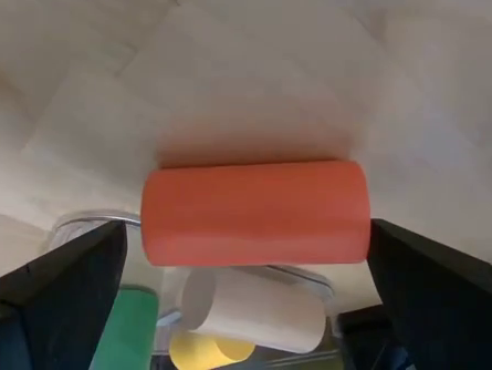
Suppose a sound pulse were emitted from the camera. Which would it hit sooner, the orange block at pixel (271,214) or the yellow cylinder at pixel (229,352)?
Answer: The orange block.
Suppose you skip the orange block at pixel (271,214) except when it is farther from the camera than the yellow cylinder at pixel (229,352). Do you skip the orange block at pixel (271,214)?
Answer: Yes.
